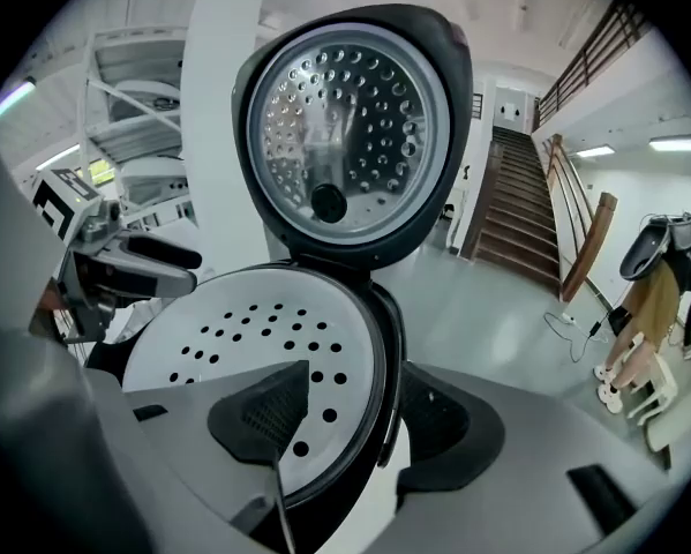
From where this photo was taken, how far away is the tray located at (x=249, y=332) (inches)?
Approx. 7 in
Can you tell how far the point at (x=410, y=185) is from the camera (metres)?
Approx. 0.14 m
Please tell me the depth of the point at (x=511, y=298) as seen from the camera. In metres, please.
Approx. 1.24 m
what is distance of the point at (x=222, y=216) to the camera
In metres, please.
Approx. 0.61 m
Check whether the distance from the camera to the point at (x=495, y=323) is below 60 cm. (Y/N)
N
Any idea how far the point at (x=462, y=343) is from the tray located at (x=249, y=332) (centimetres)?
Approx. 124 cm
